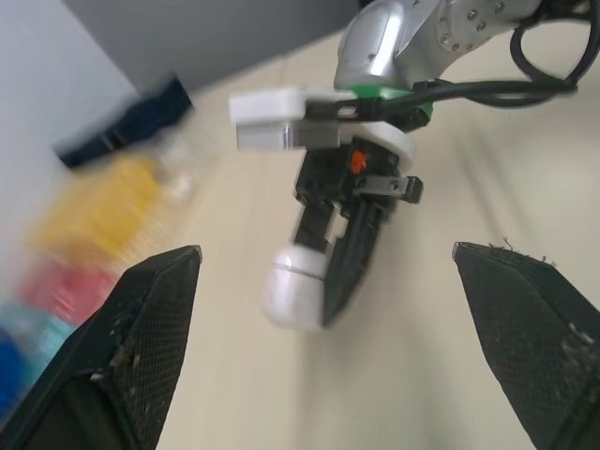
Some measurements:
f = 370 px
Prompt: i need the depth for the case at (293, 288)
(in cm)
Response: 18.4

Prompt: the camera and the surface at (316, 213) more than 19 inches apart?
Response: No

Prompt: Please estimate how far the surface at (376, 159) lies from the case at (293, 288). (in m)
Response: 0.083

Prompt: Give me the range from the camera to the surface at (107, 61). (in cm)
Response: 83.1

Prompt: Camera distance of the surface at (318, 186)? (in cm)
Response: 20.1

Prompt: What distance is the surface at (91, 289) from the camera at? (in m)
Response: 0.429

